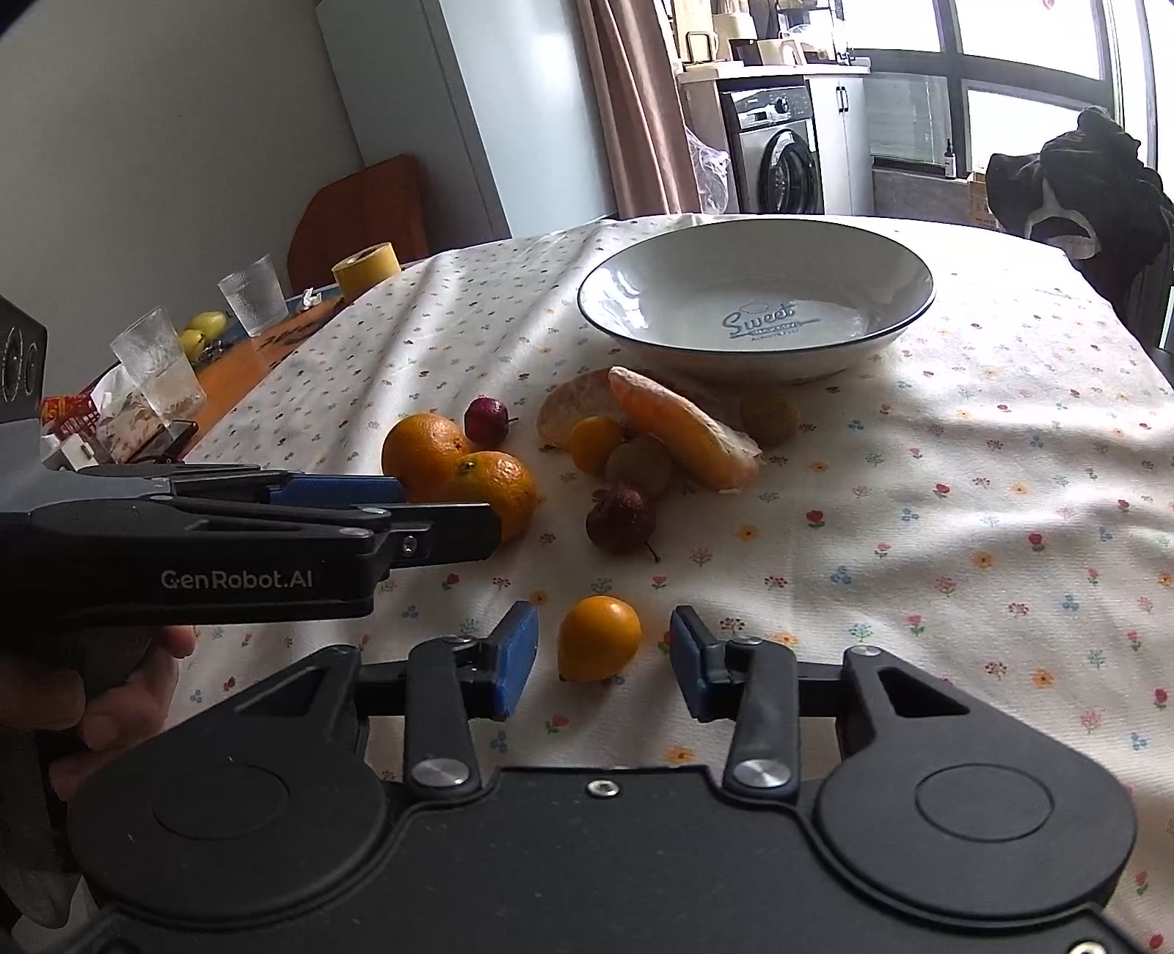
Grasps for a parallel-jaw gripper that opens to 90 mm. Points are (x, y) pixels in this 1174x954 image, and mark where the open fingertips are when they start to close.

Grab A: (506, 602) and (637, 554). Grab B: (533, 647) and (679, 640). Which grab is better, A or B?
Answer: B

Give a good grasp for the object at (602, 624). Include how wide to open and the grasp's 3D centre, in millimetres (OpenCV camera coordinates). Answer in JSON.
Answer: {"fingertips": [[529, 680], [674, 619]], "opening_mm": 49, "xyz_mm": [0, 52, 164]}

